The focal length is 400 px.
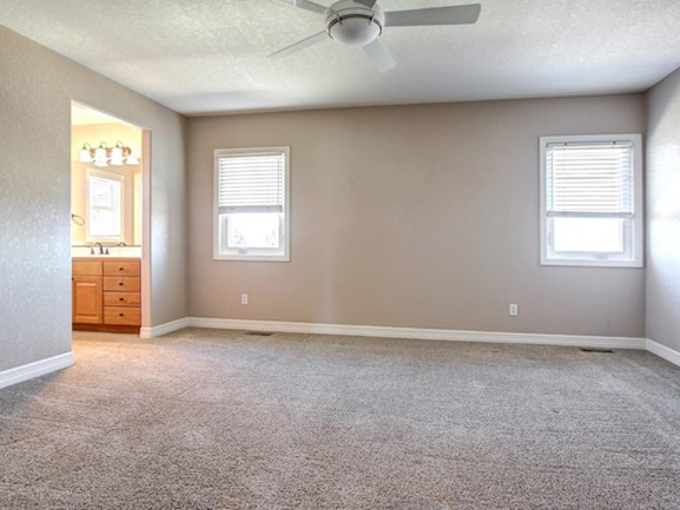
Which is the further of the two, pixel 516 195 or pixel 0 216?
pixel 516 195

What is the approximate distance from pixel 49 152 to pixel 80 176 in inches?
91.1

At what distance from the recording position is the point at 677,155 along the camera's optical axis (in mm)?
3430

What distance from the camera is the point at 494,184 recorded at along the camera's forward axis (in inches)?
170

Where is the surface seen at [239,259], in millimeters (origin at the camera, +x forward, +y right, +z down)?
(5061, -1225, 43)

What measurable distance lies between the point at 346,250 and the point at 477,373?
2057mm

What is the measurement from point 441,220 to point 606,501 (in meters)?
3.12

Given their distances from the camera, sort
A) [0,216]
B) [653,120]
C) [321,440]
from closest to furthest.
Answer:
[321,440], [0,216], [653,120]

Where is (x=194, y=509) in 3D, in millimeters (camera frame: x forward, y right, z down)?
(1687, -579, 1015)

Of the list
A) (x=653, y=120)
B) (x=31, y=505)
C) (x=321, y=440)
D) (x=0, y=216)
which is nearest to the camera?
(x=31, y=505)

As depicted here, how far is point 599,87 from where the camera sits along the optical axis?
3.84m

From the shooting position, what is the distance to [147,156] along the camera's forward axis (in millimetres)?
4594

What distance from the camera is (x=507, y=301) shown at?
4311 millimetres

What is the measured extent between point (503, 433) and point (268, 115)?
421 cm

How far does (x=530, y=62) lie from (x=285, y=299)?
3.54 metres

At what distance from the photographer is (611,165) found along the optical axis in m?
4.05

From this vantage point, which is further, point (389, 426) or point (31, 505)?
point (389, 426)

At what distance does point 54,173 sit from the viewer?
136 inches

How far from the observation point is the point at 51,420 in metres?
2.54

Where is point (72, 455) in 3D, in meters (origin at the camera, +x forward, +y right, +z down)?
(2.12, -1.33, 1.00)

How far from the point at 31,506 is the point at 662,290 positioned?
4.77m

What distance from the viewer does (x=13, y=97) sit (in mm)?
3119

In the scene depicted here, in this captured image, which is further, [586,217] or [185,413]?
[586,217]
